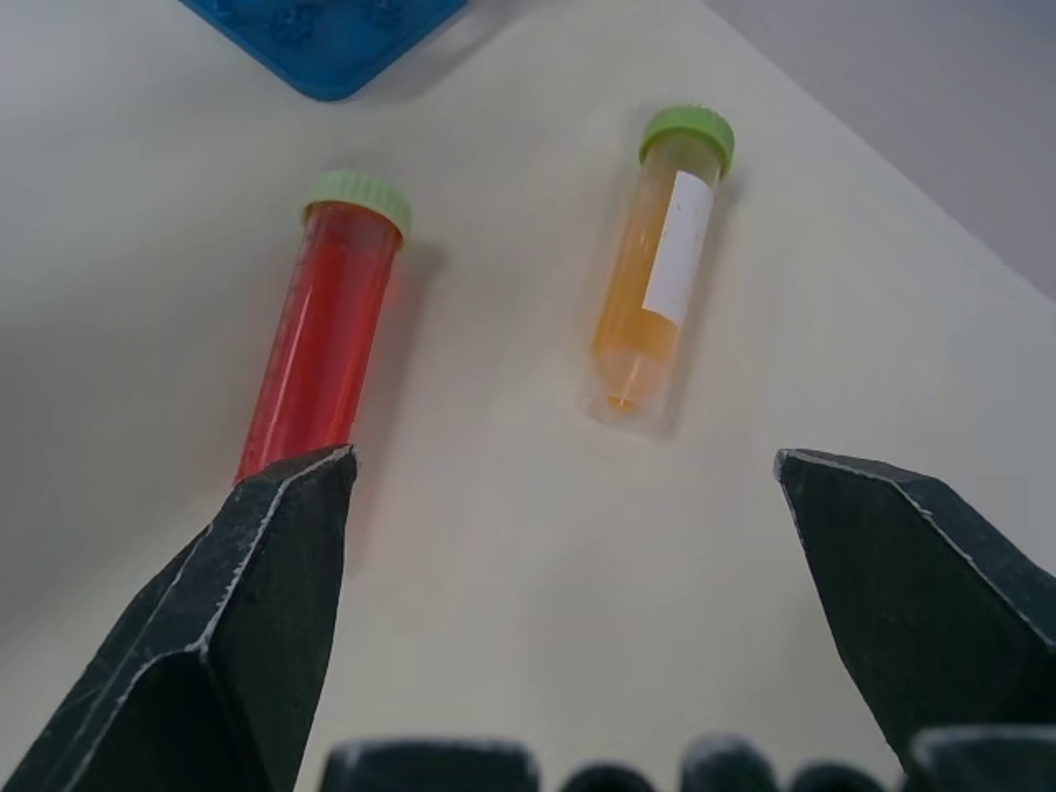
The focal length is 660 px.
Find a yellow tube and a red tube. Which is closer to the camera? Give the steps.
Yellow tube: pixel (655, 273), depth ≈ 22.9 cm
Red tube: pixel (322, 339), depth ≈ 19.4 cm
Comparison: 19.4 < 22.9
Closer: red tube
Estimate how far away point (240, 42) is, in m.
0.24
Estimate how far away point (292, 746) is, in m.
0.07
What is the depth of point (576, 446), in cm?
22.8
